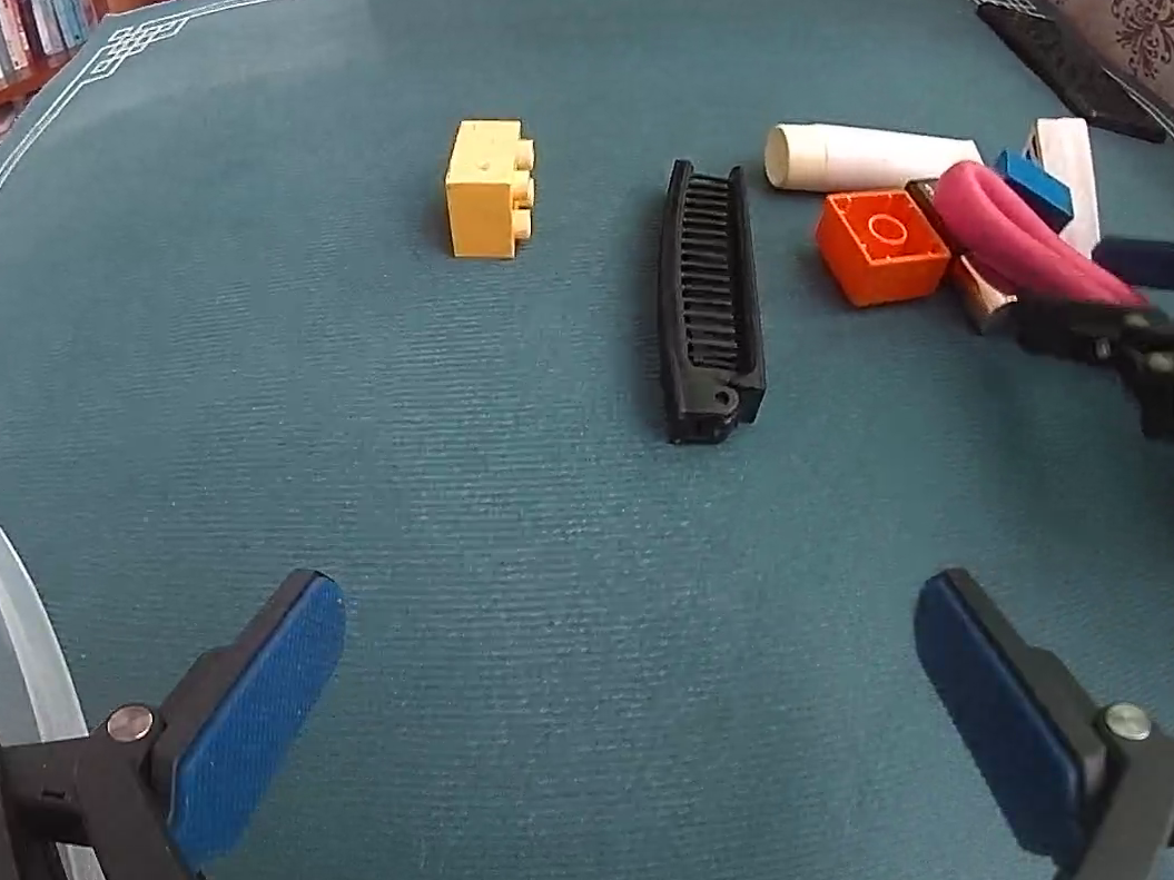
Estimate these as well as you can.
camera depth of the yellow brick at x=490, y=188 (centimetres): 18
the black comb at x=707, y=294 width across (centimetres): 3
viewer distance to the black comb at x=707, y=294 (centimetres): 19
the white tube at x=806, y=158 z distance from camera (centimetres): 22
